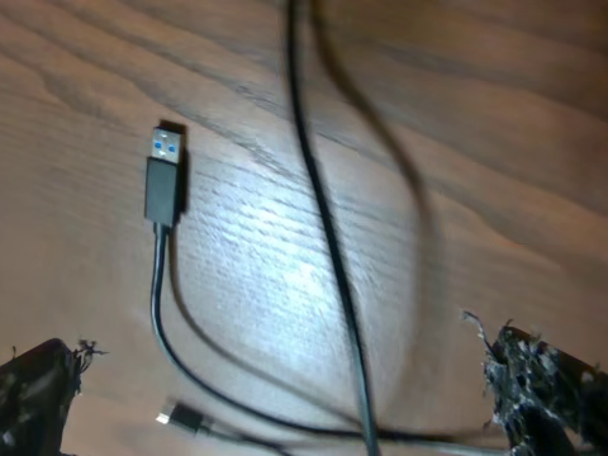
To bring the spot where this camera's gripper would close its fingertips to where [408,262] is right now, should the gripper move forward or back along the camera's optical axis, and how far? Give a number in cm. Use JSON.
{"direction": "forward", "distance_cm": 6.6}

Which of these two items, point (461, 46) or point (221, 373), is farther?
point (221, 373)

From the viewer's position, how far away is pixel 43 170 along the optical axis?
18.0cm

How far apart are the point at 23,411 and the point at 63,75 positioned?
5.23 inches

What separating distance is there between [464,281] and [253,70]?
109 millimetres

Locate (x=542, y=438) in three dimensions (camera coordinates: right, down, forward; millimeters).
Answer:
(47, 42, 84)

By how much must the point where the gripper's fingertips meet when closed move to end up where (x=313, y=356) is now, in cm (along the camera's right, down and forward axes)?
(1.2, 2.6, 10.0)

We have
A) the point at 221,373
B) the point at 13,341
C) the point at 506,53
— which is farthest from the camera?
the point at 13,341

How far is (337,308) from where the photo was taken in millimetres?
179

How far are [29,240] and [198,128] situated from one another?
122 millimetres

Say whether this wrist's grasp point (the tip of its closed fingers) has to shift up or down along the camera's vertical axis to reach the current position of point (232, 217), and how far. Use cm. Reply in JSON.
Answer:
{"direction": "up", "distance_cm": 3.9}

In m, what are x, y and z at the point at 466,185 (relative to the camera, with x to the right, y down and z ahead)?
(0.054, -0.014, 0.142)

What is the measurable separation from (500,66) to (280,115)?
0.228 ft

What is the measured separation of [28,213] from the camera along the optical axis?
0.20 m

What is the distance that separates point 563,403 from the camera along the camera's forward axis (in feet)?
0.24

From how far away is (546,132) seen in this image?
0.13m

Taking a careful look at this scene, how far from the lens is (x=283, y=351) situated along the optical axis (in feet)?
0.65

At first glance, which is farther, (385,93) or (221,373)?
(221,373)

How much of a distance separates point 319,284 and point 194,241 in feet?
0.19

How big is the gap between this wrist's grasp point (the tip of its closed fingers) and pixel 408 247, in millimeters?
83

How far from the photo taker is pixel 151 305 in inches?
7.71

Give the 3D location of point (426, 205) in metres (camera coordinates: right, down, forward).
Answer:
(0.043, -0.008, 0.149)

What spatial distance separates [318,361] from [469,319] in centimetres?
7.0

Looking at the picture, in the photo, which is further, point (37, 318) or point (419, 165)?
point (37, 318)

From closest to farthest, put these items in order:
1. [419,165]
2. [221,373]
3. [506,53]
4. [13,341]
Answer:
1. [506,53]
2. [419,165]
3. [221,373]
4. [13,341]

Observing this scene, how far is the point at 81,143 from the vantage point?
16.8cm

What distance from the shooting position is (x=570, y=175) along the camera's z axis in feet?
0.44
